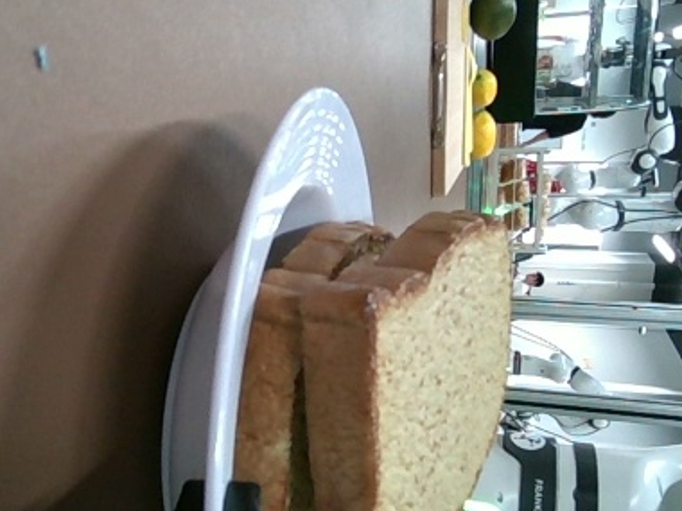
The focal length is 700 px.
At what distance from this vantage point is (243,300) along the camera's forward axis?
0.158 meters

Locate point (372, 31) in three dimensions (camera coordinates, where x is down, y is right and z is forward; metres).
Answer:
(-0.147, 0.019, 0.469)

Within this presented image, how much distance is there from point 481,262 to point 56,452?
6.15 inches

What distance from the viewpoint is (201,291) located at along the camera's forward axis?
7.44 inches

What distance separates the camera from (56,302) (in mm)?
145

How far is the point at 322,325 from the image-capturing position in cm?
17.5

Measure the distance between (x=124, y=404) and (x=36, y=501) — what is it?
0.124ft

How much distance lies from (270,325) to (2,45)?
91mm

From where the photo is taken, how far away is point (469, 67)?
1.045m

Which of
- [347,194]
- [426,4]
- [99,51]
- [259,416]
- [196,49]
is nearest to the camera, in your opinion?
[99,51]

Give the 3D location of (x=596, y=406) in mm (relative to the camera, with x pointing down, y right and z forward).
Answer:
(290, 485, 1379)

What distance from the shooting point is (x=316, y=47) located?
343mm

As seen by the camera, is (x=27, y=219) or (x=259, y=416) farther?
(x=259, y=416)

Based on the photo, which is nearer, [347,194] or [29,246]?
[29,246]

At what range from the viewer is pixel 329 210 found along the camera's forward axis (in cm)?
26.1

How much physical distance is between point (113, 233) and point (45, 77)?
42mm

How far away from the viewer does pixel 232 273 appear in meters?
0.154

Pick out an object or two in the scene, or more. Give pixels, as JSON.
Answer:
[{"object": "plate", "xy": [293, 189]}]
